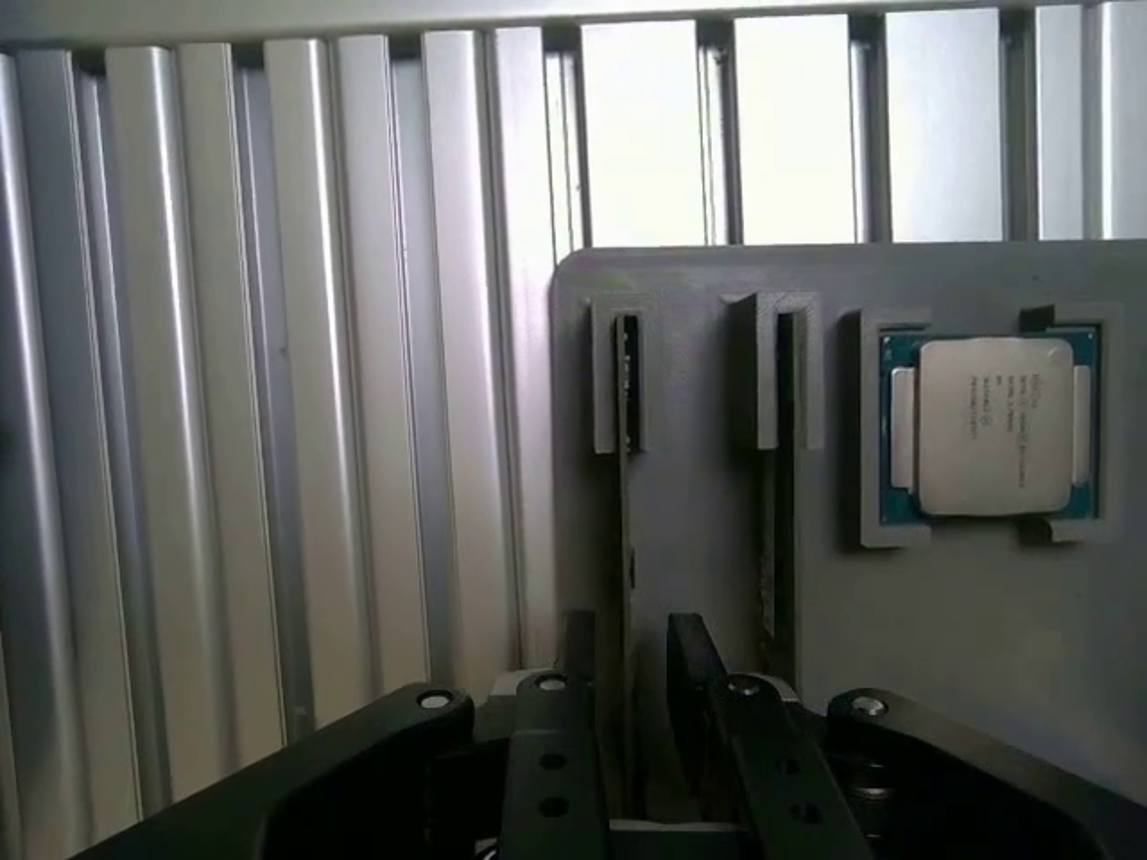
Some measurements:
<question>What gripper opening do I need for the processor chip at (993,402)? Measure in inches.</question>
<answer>1.5</answer>
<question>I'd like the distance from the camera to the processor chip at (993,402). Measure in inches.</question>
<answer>6.5</answer>
